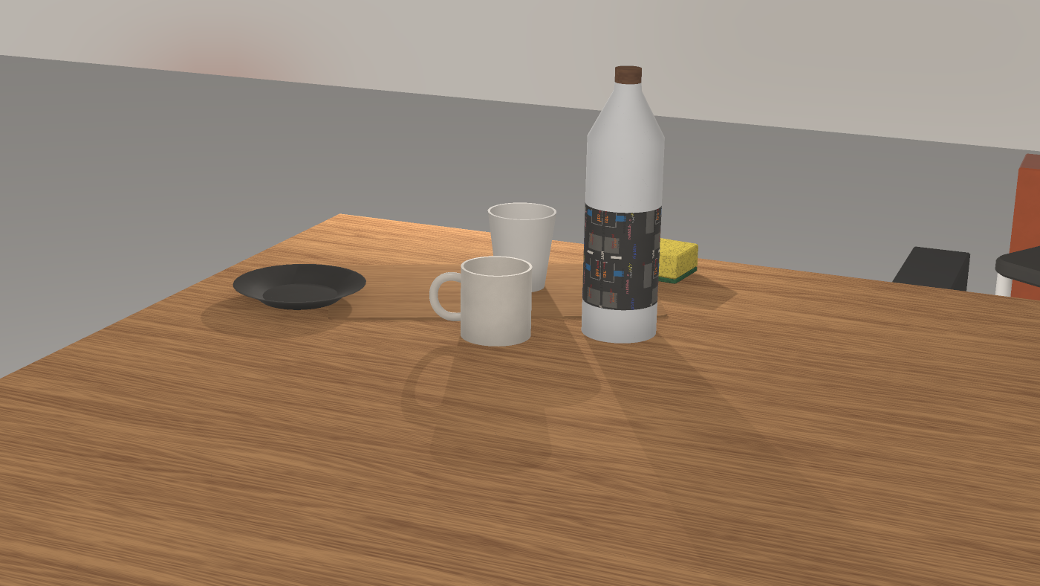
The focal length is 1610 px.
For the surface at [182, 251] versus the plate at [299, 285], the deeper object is the surface at [182, 251].
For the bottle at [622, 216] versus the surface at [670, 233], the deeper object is the surface at [670, 233].
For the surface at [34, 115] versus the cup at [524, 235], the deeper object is the surface at [34, 115].
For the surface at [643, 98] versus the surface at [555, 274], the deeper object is the surface at [555, 274].
